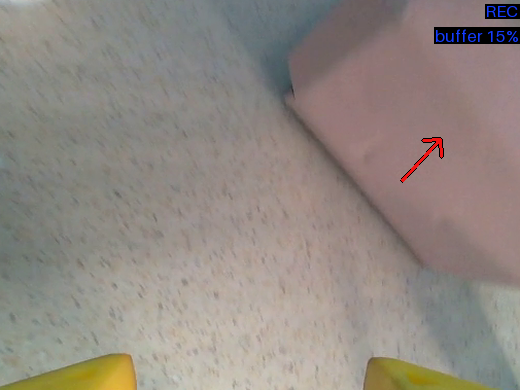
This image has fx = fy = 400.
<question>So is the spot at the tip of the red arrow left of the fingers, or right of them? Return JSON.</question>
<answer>{"result": "right"}</answer>
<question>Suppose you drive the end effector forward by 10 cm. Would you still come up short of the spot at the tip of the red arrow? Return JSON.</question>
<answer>{"result": true}</answer>
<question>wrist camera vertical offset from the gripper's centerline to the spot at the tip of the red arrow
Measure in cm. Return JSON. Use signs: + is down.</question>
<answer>{"down_cm": -1.3}</answer>
